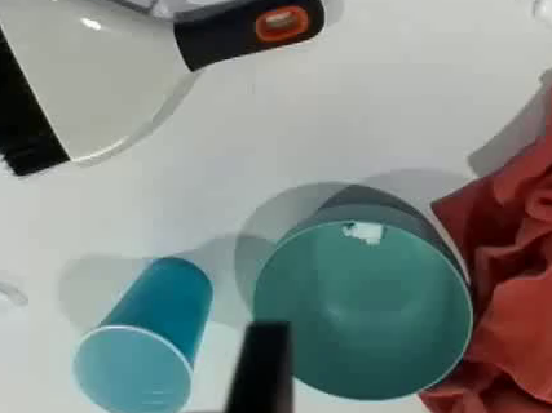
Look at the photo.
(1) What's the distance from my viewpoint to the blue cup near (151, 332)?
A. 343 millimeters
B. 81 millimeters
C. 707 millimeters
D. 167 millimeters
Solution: C. 707 millimeters
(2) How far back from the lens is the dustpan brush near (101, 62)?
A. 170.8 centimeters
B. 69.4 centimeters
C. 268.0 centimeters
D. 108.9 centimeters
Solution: B. 69.4 centimeters
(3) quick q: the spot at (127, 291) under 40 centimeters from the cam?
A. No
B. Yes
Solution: A. No
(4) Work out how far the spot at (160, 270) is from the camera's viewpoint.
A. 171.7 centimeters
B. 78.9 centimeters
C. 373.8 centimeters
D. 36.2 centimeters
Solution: B. 78.9 centimeters
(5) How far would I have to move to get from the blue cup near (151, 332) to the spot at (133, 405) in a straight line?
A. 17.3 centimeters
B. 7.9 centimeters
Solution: B. 7.9 centimeters
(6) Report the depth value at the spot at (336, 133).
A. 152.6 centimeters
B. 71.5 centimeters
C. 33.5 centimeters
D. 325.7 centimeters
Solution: B. 71.5 centimeters
